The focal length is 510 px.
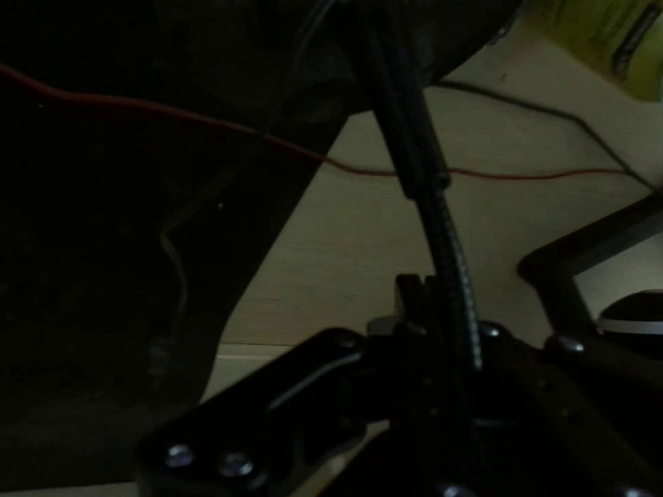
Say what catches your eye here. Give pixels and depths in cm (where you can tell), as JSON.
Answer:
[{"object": "stalk", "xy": [409, 138], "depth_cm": 12.4}, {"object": "red cable", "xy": [136, 105]}]

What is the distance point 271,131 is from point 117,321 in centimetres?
20.3

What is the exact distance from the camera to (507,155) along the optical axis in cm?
40.8

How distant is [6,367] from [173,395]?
0.146 metres

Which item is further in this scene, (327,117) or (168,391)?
(168,391)

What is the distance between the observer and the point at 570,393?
3.76 inches

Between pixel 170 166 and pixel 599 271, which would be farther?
pixel 599 271

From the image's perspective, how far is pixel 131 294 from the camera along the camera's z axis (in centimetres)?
39.2

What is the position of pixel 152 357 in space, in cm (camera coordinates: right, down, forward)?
(-15.8, 9.6, 45.0)

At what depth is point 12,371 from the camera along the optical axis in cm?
41.2

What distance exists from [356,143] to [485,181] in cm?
13.0

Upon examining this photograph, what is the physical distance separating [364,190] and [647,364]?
28.8cm

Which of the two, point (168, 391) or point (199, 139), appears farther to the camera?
point (168, 391)

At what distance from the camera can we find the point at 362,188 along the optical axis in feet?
1.271

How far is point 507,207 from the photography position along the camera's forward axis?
0.452 m

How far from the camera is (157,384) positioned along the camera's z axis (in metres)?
0.477

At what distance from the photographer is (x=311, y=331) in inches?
19.58

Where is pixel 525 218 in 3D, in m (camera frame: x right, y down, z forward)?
(0.181, -0.028, 0.470)
